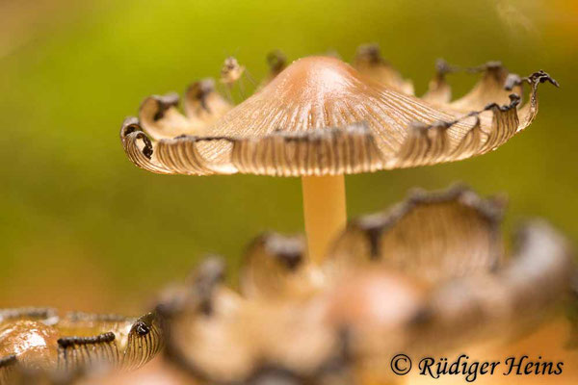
From the camera, how far is the mushroom seen at <328, 126>? Answer in centimeters. Leave out the unit.
=> 10.8
Work out how far the mushroom stem is from the camera's viewpoint. Answer in centimeters. Leave out the unit.
=> 11.7
Camera distance of the point at <343, 157>? Answer in centimeters. Leave out the unit.
=> 9.9
Roughly how far is the mushroom seen at <328, 126> from the point at <203, 319> in the actual scene? Answer in centimeters. Leave out the unit.
=> 3.0
